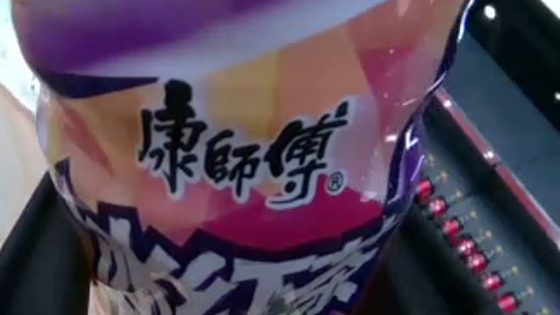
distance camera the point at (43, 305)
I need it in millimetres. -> 77 millimetres.
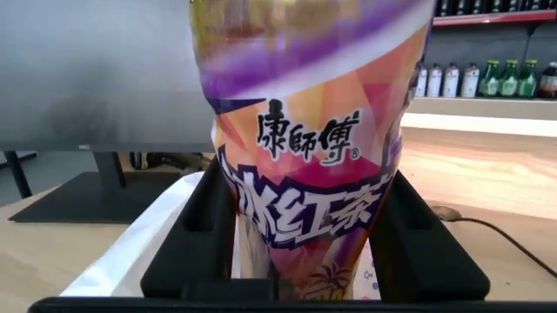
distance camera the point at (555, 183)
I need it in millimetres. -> 408 millimetres.
